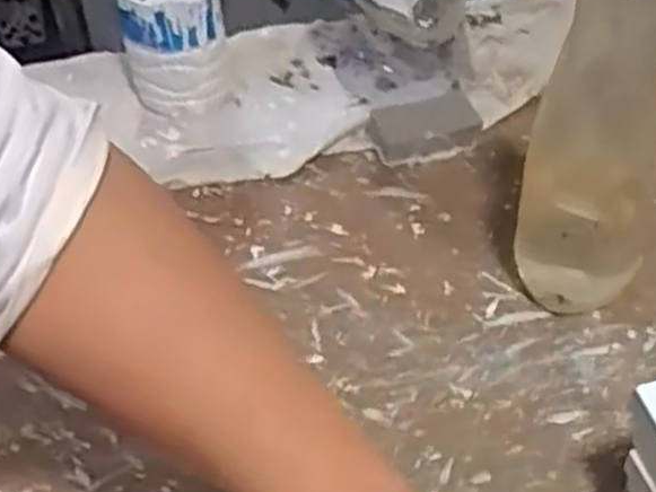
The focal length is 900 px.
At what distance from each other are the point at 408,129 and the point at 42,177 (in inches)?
13.47

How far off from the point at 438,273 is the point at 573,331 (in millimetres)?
92

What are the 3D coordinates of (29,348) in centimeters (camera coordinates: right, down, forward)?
(-9.8, 3.6, 32.9)

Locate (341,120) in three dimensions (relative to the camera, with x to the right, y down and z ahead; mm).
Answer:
(13, -87, 659)

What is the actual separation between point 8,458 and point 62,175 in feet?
0.706

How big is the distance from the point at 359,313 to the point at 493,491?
0.140m

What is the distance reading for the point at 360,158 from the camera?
641 millimetres

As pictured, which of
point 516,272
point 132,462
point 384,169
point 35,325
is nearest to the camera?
point 35,325

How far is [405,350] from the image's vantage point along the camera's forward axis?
0.513 m

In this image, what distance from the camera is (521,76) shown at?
679 millimetres

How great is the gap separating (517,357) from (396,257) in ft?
0.349

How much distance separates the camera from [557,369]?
495 millimetres

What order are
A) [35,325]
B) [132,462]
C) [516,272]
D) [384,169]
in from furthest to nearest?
[384,169] > [516,272] > [132,462] > [35,325]

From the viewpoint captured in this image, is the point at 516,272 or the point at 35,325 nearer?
the point at 35,325

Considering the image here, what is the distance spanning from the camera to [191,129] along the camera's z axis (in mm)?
675

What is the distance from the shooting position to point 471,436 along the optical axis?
46.4 cm

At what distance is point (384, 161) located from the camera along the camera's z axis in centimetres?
64.0

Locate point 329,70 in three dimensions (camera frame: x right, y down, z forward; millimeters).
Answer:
(5, -133, 724)

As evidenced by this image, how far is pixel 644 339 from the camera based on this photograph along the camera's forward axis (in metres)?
0.502

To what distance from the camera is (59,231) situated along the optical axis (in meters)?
0.313

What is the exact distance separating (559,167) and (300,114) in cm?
23.3

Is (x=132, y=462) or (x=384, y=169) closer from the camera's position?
(x=132, y=462)

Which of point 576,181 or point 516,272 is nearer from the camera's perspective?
point 576,181
